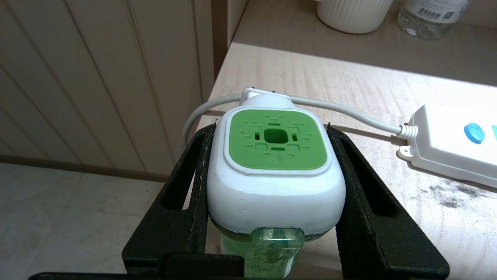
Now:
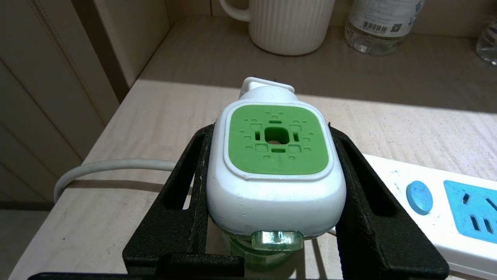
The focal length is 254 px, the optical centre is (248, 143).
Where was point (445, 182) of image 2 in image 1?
[492, 126]
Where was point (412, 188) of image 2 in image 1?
[469, 126]
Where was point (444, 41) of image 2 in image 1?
[484, 31]
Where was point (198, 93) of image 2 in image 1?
[284, 56]
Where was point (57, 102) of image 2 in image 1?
[114, 67]
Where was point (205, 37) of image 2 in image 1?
[279, 13]
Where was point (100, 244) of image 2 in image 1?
hidden
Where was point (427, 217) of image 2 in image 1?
[480, 145]
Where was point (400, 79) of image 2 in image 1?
[446, 59]
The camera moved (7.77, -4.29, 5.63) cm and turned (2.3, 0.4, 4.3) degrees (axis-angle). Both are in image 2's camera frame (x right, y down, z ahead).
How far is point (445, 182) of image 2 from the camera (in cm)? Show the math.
In image 1: (492, 126)
Lens distortion: small
Without the rotation = (492, 126) rotated by (-2.3, -0.4, -4.3) degrees = (486, 118)
Disparity in y = 118 - 182 = -64 px
Pixels from centre = 118 - 143 = -25 px
Depth = (focal length × move down - pixels from centre × move ahead) / disparity = (254 × (-4.29) - (-25) × 5.63) / (-64) = (-1089.66 - (-140.75)) / (-64) = -948.91 / (-64) = 14.8 cm
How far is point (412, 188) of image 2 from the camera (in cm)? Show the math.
In image 1: (469, 126)
Lens distortion: small
Without the rotation = (469, 126) rotated by (-2.3, -0.4, -4.3) degrees = (464, 120)
Disparity in y = 120 - 188 = -68 px
Pixels from centre = 120 - 143 = -23 px
Depth = (focal length × move down - pixels from centre × move ahead) / disparity = (254 × (-4.29) - (-23) × 5.63) / (-68) = (-1089.66 - (-129.49)) / (-68) = -960.17 / (-68) = 14.1 cm
